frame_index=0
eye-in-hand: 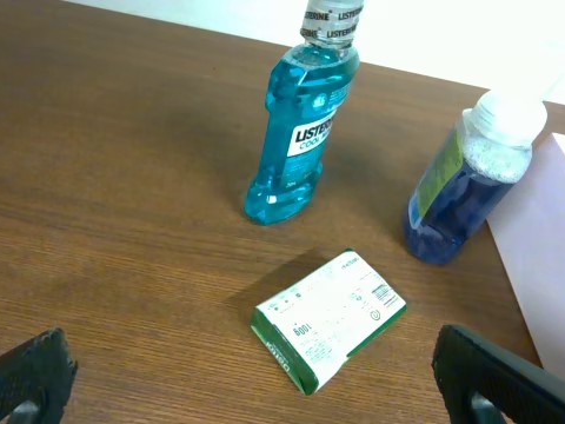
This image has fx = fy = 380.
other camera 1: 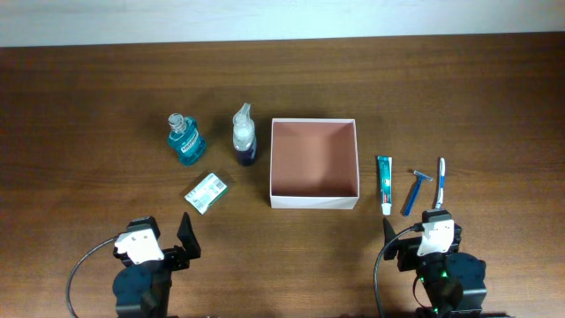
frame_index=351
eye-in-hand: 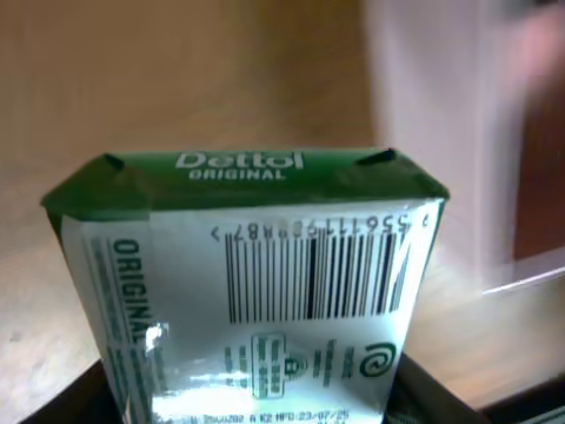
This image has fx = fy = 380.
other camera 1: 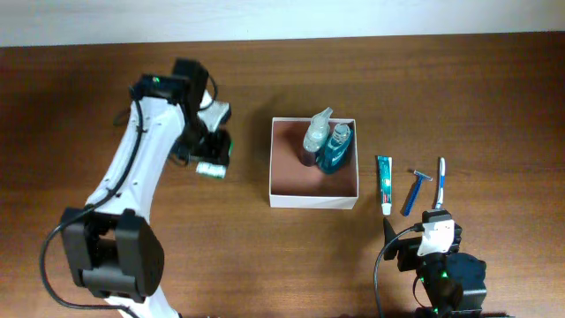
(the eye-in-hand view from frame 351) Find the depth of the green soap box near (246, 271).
Approximately 54mm.
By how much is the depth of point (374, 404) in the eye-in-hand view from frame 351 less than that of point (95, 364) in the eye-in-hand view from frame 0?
143mm.
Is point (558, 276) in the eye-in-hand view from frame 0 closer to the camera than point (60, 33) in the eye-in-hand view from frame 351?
Nope.
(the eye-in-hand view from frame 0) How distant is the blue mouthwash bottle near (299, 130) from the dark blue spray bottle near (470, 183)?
Approximately 122mm.
